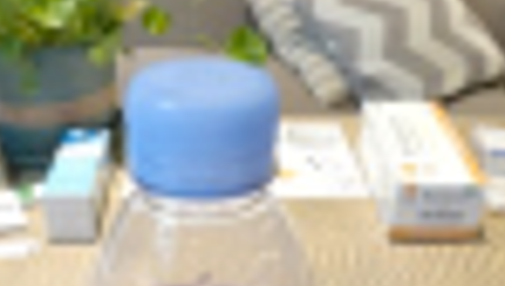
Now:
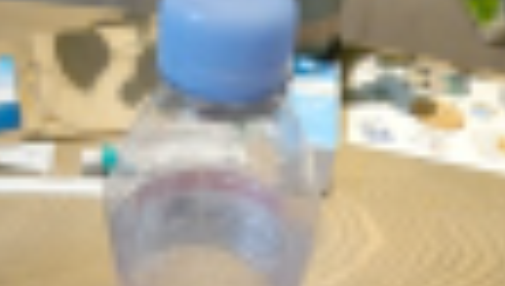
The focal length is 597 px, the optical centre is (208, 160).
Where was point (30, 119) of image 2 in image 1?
out of view
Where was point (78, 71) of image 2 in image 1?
out of view
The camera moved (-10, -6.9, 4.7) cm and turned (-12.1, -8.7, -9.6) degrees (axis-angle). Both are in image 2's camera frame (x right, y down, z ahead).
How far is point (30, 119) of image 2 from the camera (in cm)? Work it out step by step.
In image 1: out of view, so can't triangulate
Estimated depth ≈ 45.9 cm
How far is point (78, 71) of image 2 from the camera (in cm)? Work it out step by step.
In image 1: out of view, so can't triangulate
Estimated depth ≈ 46.7 cm
